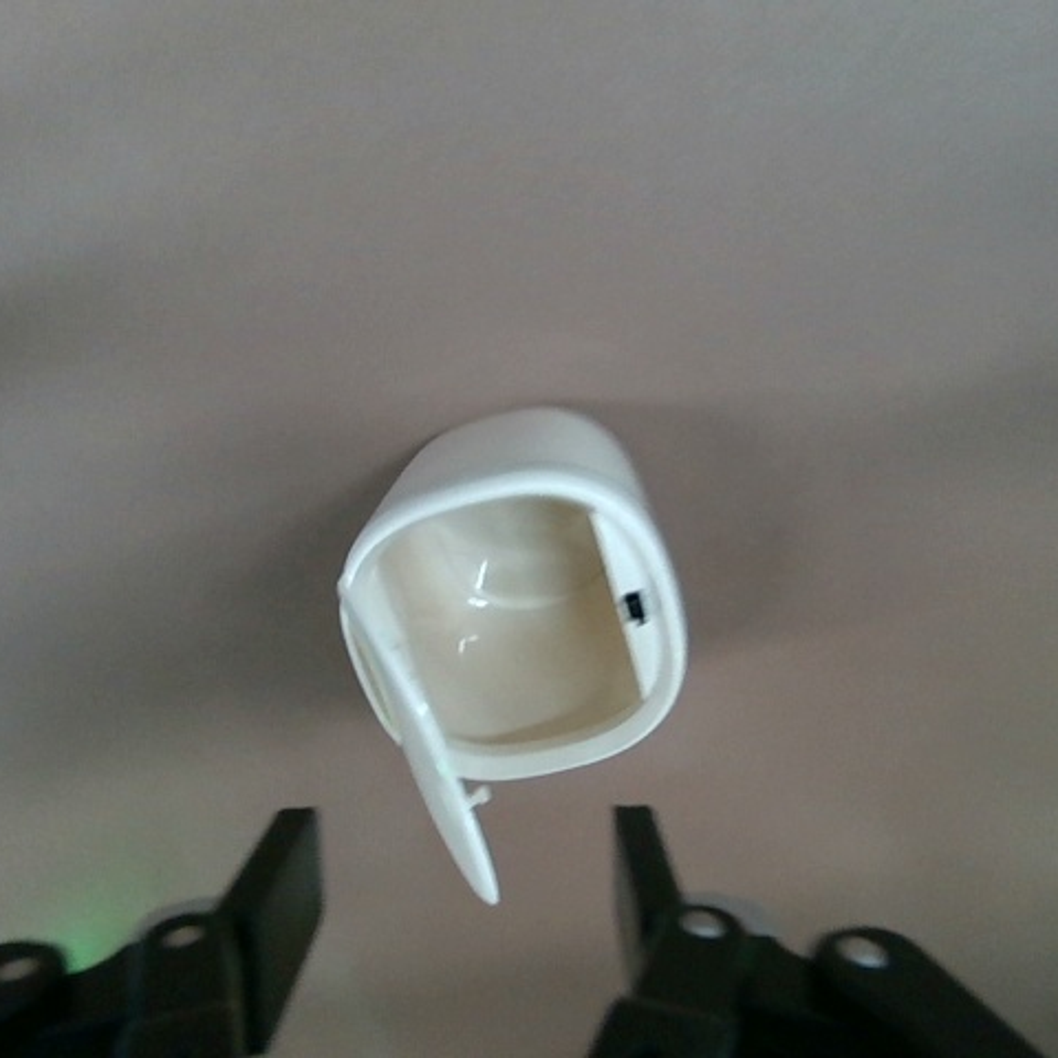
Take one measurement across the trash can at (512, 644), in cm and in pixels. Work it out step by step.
Actual size ≈ 13.9 cm
Edges: (377, 718), (670, 560)
Size in pixels = √((670 − 377)² + (718 − 560)²) = 333 px
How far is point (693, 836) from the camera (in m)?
0.537
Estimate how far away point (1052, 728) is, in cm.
49.7
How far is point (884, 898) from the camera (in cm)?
55.1
